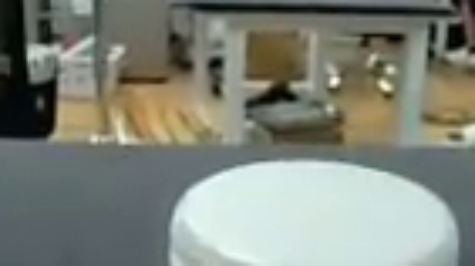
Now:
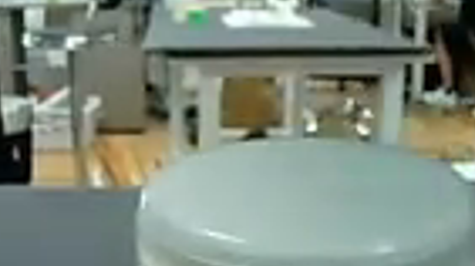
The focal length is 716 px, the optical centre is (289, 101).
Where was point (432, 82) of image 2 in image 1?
[456, 42]
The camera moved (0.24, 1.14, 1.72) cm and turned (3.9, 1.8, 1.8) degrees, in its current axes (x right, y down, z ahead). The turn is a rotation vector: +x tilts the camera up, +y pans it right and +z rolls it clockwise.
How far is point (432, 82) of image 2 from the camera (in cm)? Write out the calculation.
Match in image 1: (456, 42)
Lens distortion: small
With the camera's turn undone = (456, 42) rotated by (-3.9, -1.8, -1.8) degrees = (431, 86)
Parallax in y = 86 - 82 = 4 px, too small to triangulate
Depth ≈ 441.7 cm
